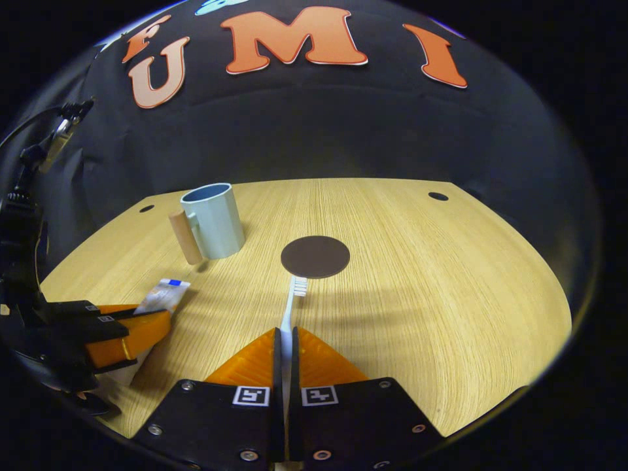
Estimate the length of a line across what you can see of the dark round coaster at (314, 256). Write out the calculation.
Physical size ≈ 8.5 cm
Edges: (280, 257), (349, 257)
Apparent size = 349 - 280 = 69 px
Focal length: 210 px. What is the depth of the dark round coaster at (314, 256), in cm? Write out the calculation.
Distance from the camera = focal length × physical size / apparent size = 210 × 8.5 / 69 = 25.9 cm
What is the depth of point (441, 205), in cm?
33.7
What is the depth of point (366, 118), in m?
0.387
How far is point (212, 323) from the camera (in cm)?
18.5
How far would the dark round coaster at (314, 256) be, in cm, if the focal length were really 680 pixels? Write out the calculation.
Distance from the camera = focal length × physical size / apparent size = 680 × 8.5 / 69 = 83.8 cm
